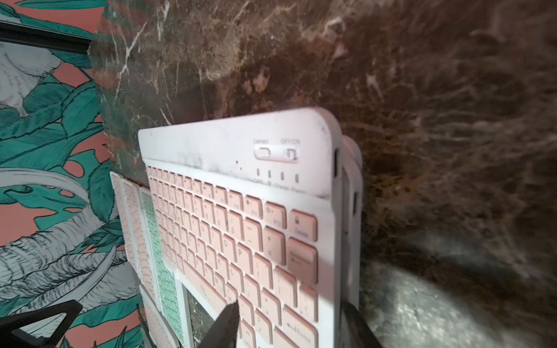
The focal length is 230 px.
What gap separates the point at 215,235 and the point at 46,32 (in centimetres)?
71.7

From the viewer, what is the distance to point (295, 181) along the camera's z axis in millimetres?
87

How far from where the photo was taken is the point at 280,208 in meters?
0.095

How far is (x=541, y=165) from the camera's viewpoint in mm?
64

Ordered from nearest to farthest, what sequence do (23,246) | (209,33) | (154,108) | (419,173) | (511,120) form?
(511,120), (419,173), (209,33), (154,108), (23,246)

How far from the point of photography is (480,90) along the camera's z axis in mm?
72

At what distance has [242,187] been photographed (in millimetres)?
116

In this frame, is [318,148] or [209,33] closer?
[318,148]

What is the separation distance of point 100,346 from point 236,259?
0.859 metres

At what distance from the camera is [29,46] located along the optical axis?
21.73 inches

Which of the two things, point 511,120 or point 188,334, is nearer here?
point 511,120

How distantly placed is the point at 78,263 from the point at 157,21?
68.2cm

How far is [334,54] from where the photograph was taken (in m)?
0.107

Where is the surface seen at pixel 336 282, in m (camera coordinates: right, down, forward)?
(0.022, 0.038, 0.081)

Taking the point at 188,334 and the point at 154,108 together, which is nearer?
the point at 154,108

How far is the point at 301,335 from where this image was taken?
0.321 feet

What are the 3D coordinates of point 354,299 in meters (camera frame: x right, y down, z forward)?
(0.033, 0.051, 0.095)

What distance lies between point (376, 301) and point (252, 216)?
0.243 feet

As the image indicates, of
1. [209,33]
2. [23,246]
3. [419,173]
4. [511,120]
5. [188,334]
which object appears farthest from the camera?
[23,246]

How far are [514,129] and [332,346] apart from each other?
94 millimetres

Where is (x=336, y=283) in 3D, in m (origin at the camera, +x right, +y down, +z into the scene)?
(0.021, 0.038, 0.081)

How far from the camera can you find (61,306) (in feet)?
0.868

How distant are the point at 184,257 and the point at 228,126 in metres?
0.152
